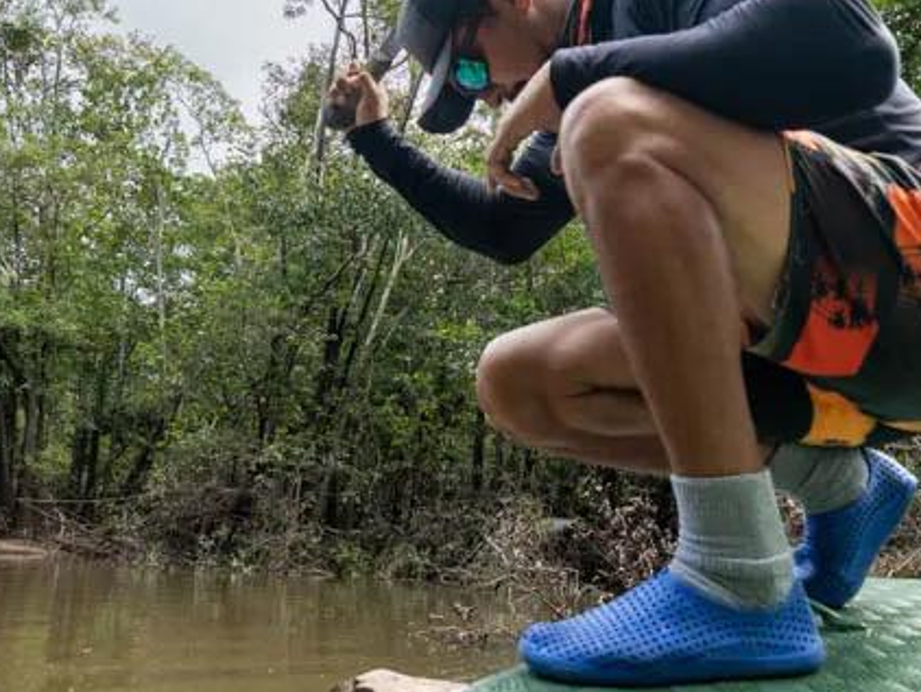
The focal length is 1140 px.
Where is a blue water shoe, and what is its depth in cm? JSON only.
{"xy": [675, 638], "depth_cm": 92.5}
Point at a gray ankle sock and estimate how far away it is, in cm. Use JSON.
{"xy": [732, 540], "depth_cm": 96.1}
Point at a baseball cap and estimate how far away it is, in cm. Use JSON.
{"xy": [441, 18], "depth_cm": 139.2}
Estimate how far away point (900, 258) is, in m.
1.012
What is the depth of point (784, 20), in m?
1.000
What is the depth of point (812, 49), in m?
1.011
